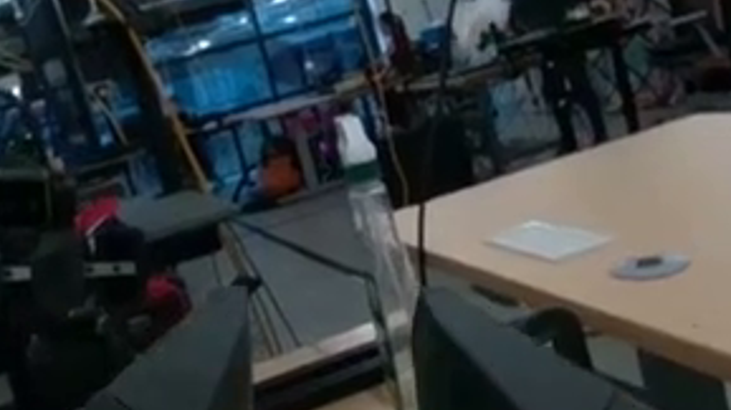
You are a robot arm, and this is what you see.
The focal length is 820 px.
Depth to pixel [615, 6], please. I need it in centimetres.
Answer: The camera is 423.8 centimetres from pixel [615, 6].
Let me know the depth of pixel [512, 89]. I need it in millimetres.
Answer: Close to 4691 millimetres.
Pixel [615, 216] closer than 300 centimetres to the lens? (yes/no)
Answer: Yes.
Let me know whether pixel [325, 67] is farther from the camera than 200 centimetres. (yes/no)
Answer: Yes.
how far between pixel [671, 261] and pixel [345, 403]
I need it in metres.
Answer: Just about 0.365 metres.
